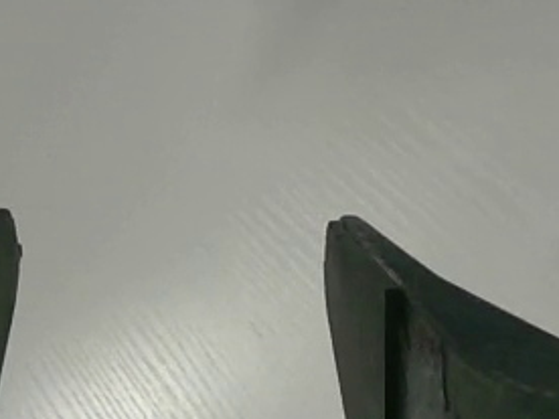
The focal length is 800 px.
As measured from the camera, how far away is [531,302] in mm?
273

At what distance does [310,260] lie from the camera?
30.1cm

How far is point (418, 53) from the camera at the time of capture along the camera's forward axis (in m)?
0.291

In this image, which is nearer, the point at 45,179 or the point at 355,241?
the point at 355,241

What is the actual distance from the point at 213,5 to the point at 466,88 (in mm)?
109

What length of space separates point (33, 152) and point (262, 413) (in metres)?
0.153

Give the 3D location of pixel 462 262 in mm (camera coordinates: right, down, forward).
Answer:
(62, 17, 281)

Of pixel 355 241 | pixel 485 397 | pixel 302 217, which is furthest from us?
pixel 302 217

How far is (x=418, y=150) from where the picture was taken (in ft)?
0.948

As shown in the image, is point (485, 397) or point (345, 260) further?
point (345, 260)

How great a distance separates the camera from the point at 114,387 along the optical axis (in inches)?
12.92

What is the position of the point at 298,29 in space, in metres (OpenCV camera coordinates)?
(0.007, -0.071, 0.309)

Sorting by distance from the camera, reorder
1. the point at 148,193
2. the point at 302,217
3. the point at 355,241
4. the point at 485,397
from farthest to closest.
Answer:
the point at 148,193 > the point at 302,217 > the point at 355,241 > the point at 485,397

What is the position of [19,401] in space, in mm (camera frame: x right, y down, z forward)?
(-113, 83, 345)

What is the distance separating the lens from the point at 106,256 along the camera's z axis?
33.4 cm

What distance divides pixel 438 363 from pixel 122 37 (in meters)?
0.284

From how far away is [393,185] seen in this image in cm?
29.1

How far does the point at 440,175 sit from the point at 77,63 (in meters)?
0.167

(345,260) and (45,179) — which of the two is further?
(45,179)

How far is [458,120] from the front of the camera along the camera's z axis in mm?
285

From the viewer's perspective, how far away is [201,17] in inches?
12.81

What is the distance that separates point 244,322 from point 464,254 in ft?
0.283
